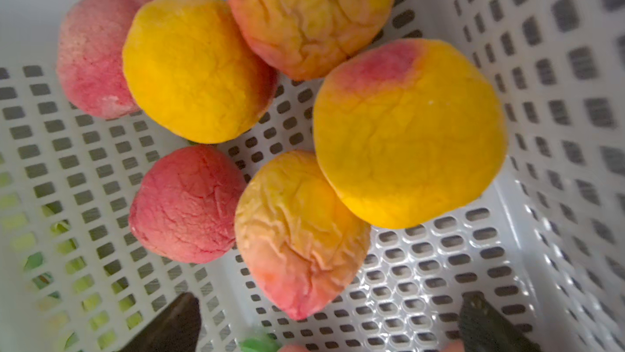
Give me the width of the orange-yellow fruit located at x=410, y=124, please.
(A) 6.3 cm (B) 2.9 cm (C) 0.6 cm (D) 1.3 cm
A
